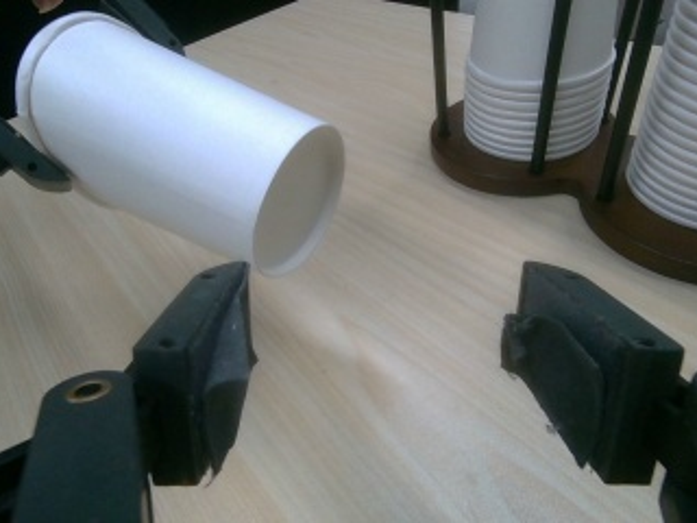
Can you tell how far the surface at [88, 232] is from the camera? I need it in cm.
29.6 cm
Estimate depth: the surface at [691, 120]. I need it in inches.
7.3 in
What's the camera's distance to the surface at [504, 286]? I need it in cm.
21.6 cm
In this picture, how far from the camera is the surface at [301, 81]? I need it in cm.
40.8 cm
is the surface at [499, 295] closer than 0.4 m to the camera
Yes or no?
yes
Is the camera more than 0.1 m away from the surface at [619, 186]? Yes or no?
yes
